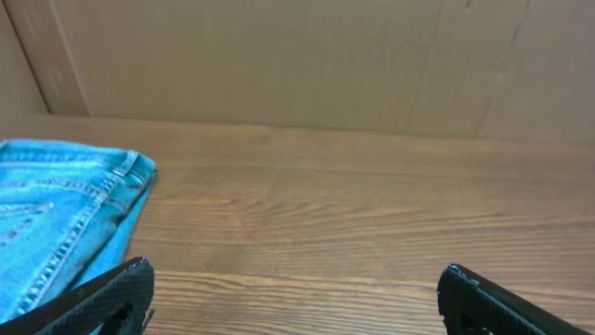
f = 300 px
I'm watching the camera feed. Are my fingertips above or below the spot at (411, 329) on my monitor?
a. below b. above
b.
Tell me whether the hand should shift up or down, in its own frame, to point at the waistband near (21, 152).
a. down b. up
a.
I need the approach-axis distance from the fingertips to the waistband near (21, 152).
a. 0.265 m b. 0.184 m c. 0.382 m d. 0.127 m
a.
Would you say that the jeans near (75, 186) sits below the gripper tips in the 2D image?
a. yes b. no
b.
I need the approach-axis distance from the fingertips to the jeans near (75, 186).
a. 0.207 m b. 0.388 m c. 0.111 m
a.
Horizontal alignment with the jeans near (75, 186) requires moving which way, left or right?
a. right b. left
b.
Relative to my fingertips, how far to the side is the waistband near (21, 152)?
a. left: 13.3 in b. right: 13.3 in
a.
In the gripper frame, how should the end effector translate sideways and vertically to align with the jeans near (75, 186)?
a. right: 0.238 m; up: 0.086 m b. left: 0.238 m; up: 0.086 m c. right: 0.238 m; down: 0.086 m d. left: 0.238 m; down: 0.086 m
d.
